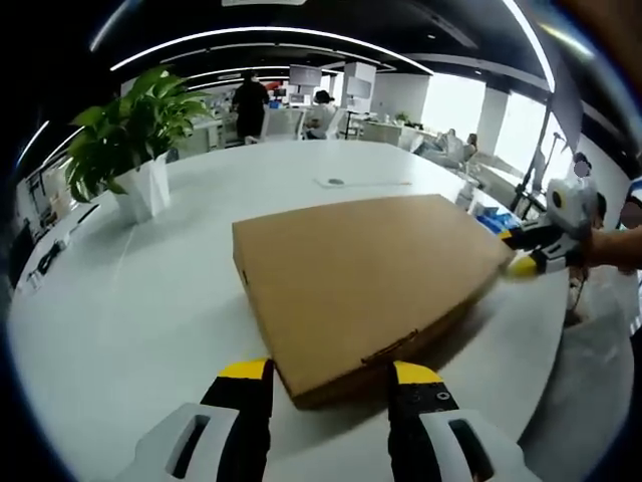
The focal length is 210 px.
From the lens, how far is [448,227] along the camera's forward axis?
20.9cm

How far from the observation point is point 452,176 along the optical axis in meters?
0.784

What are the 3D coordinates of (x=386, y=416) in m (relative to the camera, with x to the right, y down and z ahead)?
(0.049, 0.136, 0.150)

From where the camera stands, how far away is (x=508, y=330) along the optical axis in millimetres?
221

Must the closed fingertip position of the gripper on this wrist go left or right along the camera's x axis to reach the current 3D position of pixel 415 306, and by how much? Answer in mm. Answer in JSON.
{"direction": "right", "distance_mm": 56}

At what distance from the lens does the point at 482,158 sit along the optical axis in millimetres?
2996

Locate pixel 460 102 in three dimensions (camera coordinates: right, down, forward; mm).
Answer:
(2723, -3403, 2881)

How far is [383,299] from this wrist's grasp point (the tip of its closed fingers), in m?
0.045

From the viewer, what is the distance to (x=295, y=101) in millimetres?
2450

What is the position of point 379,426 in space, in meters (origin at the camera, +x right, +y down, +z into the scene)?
(0.042, 0.141, 0.143)

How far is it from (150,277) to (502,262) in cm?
45.9

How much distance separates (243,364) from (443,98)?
17.814 ft

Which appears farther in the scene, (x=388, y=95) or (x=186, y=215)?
(x=388, y=95)

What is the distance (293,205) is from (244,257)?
0.914ft

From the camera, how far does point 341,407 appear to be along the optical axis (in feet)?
0.510

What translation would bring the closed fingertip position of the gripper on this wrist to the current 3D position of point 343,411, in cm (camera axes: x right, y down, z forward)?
(1.3, 7.7, 2.9)

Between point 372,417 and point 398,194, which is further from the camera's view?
point 398,194

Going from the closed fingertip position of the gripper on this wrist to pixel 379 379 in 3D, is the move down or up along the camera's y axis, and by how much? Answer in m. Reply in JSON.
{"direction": "down", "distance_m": 0.058}

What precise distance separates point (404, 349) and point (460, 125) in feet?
16.536

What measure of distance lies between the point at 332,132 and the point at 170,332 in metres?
2.754

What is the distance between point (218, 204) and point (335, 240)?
0.342 m

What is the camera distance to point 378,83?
4.216 metres

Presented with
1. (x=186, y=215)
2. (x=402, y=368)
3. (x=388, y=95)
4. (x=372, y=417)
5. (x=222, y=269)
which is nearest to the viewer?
(x=402, y=368)

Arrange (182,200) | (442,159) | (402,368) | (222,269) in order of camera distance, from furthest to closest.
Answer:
(442,159)
(182,200)
(222,269)
(402,368)

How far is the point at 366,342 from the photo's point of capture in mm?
105

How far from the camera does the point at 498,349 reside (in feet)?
0.656

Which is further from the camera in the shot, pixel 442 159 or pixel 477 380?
pixel 442 159
